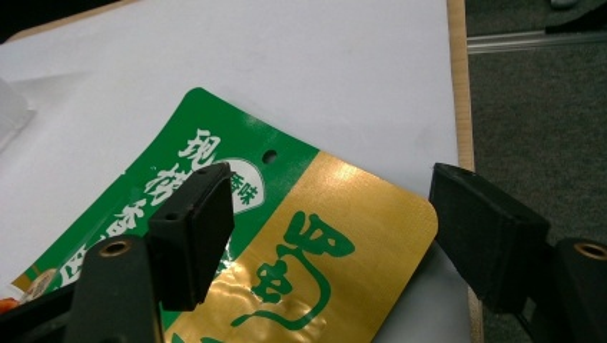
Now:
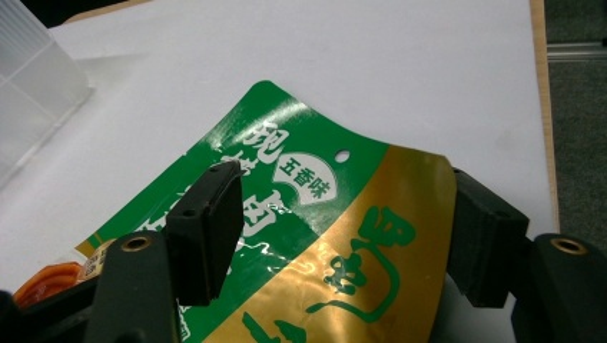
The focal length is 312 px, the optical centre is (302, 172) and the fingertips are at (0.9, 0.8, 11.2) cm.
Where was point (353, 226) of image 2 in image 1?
[279, 231]
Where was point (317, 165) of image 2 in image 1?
[246, 169]
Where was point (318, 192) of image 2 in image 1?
[247, 198]
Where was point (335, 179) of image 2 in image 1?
[263, 182]
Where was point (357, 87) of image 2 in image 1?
[291, 94]
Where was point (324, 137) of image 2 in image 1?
[253, 140]
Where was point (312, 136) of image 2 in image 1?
[242, 140]
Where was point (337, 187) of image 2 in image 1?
[264, 192]
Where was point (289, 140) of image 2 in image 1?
[221, 147]
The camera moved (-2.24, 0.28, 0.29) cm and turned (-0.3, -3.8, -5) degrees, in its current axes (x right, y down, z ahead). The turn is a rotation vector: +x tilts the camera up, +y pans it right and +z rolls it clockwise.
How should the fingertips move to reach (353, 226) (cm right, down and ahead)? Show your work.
Match in image 1: (279, 231)
Lens distortion: small
Corrected for the turn = (279, 231) rotated by (0.3, 3.8, 5) degrees = (295, 228)
Disparity in x = 295 - 353 = -58 px
Pixels from centre = 295 - 302 = -7 px
Depth = (focal length * move right - pixels from centre * move ahead) / disparity = (312 * (-2.24) - (-7) * 0.29) / (-58) = (-698.88 - (-2.03)) / (-58) = -696.85 / (-58) = 12.0 cm
Right of the camera = (x - centre x) * depth / focal length = (353 - 302) * 12.0 / 312 = 2.0 cm
Down from the camera = (y - centre y) * depth / focal length = (226 - 172) * 12.0 / 312 = 2.1 cm
From the fingertips = (right, down, depth) - fingertips = (2.0, 2.1, 12.0) - (0.9, 0.8, 11.2) = (1.1, 1.3, 0.8) cm
Would the fingertips close on that exact spot? maybe
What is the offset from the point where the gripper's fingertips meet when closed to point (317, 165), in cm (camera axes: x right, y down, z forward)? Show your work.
Match in image 1: (246, 169)
Lens distortion: small
Corrected for the turn = (246, 169) rotated by (0.3, 3.8, 5) degrees = (268, 163)
Disparity in x = 268 - 317 = -49 px
Pixels from centre = 268 - 302 = -34 px
Depth = (focal length * move right - pixels from centre * move ahead) / disparity = (312 * (-2.24) - (-34) * 0.29) / (-49) = (-698.88 - (-9.86)) / (-49) = -689.02 / (-49) = 14.1 cm
Right of the camera = (x - centre x) * depth / focal length = (317 - 302) * 14.1 / 312 = 0.7 cm
Down from the camera = (y - centre y) * depth / focal length = (165 - 172) * 14.1 / 312 = -0.3 cm
From the fingertips = (right, down, depth) - fingertips = (0.7, -0.3, 14.1) - (0.9, 0.8, 11.2) = (-0.2, -1.1, 2.9) cm
Would the fingertips close on that exact spot? no
